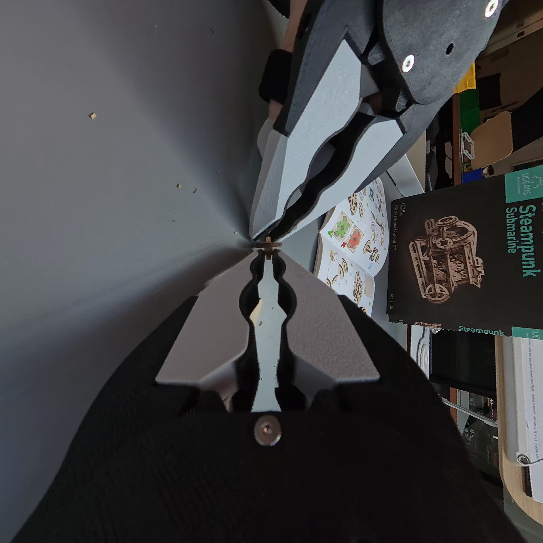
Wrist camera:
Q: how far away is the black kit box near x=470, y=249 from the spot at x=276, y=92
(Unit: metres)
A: It comes to 0.312 meters.
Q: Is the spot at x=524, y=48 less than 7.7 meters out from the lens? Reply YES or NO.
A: YES
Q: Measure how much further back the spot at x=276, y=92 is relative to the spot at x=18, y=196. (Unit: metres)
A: Depth difference is 0.042 meters.
